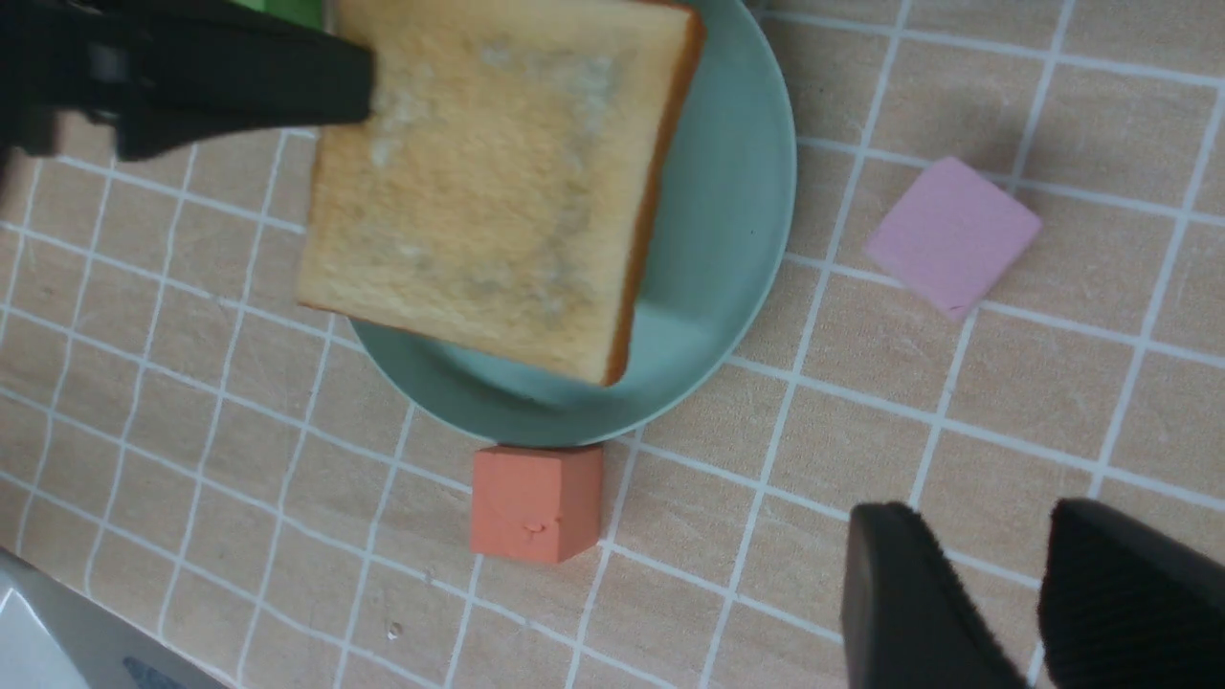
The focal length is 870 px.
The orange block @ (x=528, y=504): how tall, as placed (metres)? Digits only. 0.035
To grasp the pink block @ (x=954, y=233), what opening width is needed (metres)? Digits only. 0.035
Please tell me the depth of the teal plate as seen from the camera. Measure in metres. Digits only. 0.305
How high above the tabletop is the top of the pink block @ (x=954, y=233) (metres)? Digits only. 0.034
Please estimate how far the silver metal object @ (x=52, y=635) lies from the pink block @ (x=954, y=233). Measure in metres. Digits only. 0.446
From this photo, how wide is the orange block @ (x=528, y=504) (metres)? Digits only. 0.046
